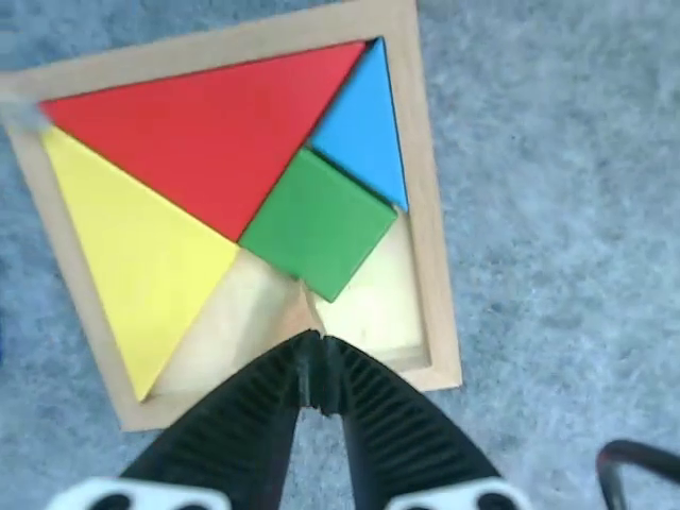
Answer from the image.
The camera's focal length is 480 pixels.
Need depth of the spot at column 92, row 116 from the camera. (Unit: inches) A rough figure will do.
6 inches
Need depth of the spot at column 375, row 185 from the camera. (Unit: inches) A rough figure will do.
5 inches
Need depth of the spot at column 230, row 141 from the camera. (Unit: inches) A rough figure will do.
5 inches
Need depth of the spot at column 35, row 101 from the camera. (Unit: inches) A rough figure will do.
6 inches
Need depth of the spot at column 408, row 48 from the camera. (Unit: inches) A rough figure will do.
5 inches
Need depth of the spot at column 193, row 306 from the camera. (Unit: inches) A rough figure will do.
6 inches
